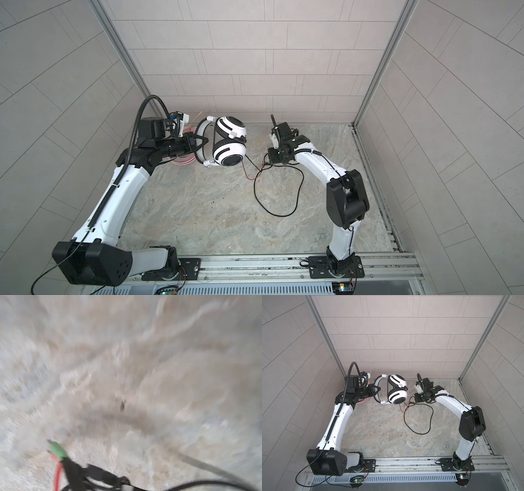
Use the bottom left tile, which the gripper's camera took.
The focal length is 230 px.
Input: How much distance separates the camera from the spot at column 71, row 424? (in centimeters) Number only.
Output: 23.1
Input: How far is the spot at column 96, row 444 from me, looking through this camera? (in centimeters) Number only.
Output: 22.5
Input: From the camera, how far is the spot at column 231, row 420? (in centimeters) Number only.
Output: 21.7
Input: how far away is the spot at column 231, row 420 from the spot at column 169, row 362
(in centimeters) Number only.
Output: 7.4
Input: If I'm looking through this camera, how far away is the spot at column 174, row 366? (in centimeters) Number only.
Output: 23.1
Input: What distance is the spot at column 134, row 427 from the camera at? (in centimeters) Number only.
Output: 22.4
